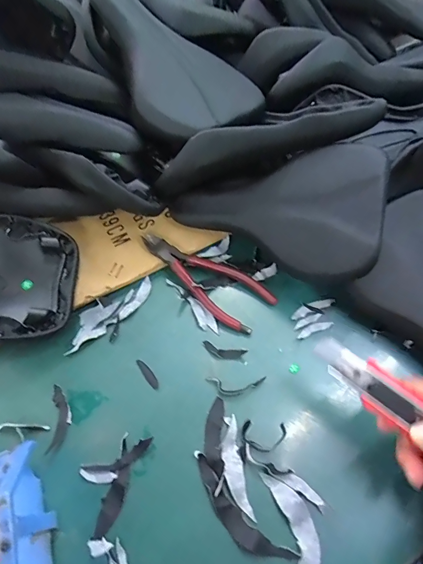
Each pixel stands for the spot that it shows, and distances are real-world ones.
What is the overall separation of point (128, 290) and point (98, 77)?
0.771 feet

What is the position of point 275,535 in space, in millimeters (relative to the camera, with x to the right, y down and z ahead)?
(50, 197, 280)

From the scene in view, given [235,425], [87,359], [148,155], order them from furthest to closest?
[148,155] > [87,359] > [235,425]

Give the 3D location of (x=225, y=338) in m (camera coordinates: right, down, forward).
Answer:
(0.014, 0.056, 0.360)

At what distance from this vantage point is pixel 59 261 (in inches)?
14.84

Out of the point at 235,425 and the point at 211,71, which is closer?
the point at 235,425

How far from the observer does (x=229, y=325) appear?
0.363m

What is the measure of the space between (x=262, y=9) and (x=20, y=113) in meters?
0.322

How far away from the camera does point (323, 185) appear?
12.41 inches

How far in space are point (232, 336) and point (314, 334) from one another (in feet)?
0.267

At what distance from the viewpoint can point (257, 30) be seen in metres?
0.424

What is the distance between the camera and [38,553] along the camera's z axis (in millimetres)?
261

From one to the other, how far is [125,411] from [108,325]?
0.087 m

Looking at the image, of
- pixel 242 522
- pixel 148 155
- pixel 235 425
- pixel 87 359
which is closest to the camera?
pixel 242 522

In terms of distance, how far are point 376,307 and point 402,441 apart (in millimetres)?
121

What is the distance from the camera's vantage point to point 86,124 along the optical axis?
1.154ft

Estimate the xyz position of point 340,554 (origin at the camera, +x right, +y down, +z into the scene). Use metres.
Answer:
(0.101, 0.213, 0.281)

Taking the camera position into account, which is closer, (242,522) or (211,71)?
(242,522)

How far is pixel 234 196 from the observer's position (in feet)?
1.192

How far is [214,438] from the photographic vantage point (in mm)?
315

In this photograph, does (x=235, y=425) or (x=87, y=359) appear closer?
(x=235, y=425)

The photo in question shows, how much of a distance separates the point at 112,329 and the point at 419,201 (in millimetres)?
323

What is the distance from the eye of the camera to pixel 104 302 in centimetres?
38.0
